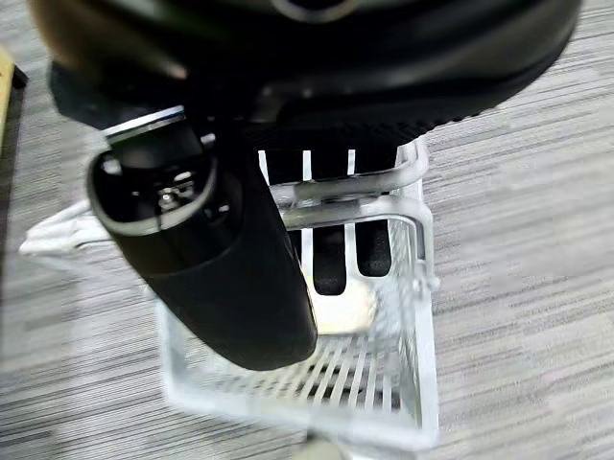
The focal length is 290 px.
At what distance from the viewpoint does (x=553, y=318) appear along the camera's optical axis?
553mm

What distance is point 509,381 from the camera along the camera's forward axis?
0.521m

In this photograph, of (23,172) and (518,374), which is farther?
(23,172)

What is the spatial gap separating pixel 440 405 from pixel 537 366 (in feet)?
0.641

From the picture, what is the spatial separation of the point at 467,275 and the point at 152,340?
0.681 metres

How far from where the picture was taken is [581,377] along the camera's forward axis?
0.514 m

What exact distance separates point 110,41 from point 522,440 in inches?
27.86

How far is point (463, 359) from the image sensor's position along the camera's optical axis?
540 mm

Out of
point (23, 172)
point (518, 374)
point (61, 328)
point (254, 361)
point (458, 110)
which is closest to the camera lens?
point (458, 110)

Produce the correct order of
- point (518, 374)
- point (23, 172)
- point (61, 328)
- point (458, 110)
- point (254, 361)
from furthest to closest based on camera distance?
point (23, 172)
point (61, 328)
point (518, 374)
point (254, 361)
point (458, 110)

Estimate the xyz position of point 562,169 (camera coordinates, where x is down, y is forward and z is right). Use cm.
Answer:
(-16.2, 66.7, 59.7)

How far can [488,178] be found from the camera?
0.672 meters

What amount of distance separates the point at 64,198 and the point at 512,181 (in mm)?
1119

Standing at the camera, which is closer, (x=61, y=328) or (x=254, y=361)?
(x=254, y=361)

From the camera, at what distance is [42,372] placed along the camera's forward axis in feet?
2.019

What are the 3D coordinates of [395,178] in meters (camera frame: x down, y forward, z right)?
(-0.021, 0.100, 0.031)

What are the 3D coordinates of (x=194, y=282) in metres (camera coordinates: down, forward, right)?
(0.010, 0.064, -0.025)

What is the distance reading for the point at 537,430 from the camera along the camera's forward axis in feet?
1.613

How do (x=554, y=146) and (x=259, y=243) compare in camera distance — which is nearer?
(x=259, y=243)

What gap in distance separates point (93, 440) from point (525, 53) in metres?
0.814

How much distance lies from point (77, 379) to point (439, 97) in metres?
0.818

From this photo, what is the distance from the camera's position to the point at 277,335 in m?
0.085

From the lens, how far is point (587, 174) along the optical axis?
65.7 centimetres
